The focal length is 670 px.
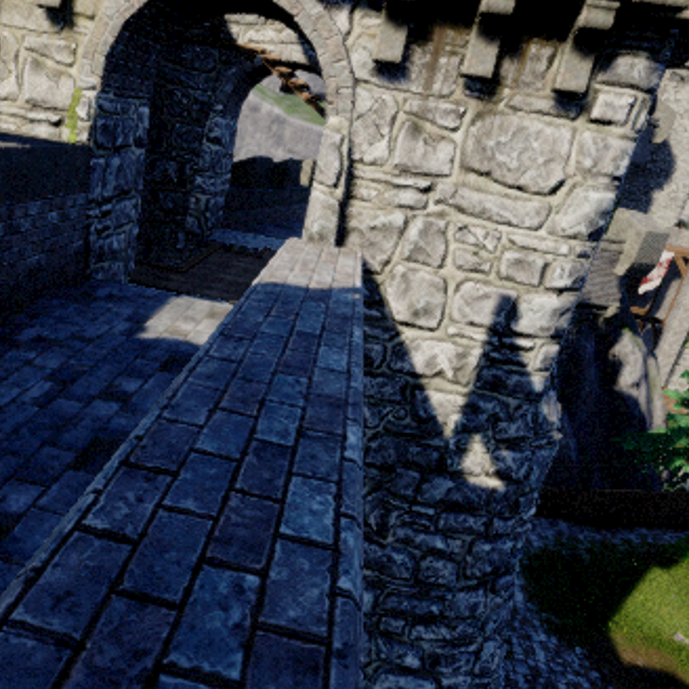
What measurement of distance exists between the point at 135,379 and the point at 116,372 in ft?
0.64

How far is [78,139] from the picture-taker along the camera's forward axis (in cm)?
831

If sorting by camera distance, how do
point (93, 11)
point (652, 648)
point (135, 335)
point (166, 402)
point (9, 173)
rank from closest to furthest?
point (166, 402) < point (9, 173) < point (135, 335) < point (93, 11) < point (652, 648)

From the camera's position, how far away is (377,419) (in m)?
9.43

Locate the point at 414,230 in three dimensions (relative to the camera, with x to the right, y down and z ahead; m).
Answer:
(0.77, -1.34, 8.77)

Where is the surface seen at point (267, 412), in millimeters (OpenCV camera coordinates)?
(-378, 334, 3143)

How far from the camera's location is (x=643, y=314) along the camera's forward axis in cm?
5021

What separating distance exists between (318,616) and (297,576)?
0.18 metres

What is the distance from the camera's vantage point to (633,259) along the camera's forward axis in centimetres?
2877

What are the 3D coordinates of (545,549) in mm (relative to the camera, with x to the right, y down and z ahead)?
(7008, 7538, 25078)

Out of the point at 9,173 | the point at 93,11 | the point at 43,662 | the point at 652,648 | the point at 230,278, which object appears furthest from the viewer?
the point at 652,648

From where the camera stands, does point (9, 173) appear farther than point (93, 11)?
No

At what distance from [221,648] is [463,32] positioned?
7.94m

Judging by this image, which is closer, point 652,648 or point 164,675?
point 164,675

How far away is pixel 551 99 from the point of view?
8.39 metres

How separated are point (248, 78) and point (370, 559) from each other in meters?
11.7

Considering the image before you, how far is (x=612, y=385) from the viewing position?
31.9 meters

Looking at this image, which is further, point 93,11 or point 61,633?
point 93,11

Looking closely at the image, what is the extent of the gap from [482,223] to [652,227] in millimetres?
22637

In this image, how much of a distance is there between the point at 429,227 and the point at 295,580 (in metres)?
7.20

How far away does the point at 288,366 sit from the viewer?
3862 millimetres

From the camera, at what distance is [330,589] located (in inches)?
77.1

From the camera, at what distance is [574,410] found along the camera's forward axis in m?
30.5
